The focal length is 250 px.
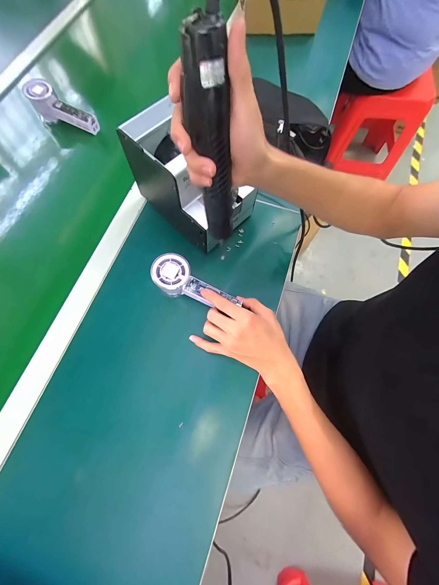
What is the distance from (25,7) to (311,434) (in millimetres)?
1667

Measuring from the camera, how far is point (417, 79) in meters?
0.977

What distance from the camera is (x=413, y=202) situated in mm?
324

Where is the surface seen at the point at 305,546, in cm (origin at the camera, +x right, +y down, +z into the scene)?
(33.3, 98.6, 96.2)

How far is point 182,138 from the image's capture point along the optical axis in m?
0.229

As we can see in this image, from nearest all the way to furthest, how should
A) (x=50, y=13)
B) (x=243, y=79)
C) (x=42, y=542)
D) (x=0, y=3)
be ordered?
1. (x=243, y=79)
2. (x=42, y=542)
3. (x=0, y=3)
4. (x=50, y=13)

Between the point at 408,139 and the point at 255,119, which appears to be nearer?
the point at 255,119

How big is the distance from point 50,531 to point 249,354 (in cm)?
33.8

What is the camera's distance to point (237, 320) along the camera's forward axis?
0.344m

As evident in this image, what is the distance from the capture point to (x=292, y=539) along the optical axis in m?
0.970

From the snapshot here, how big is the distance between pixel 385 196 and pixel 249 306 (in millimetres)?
238

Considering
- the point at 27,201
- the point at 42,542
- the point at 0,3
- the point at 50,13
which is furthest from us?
the point at 50,13

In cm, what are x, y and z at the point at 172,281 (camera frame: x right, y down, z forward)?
(-7.1, -1.7, 37.1)

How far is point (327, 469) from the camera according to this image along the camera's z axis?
33.1 cm

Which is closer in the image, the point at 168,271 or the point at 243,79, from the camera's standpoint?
the point at 243,79

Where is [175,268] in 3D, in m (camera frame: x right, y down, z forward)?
(-0.067, -0.037, 0.377)

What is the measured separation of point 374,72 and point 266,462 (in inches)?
54.37

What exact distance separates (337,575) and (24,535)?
1.177 m

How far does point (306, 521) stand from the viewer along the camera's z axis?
1.023m

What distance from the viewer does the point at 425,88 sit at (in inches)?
39.83

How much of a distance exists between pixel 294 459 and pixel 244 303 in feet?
1.080

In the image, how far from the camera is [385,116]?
1104 mm

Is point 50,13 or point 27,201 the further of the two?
point 50,13
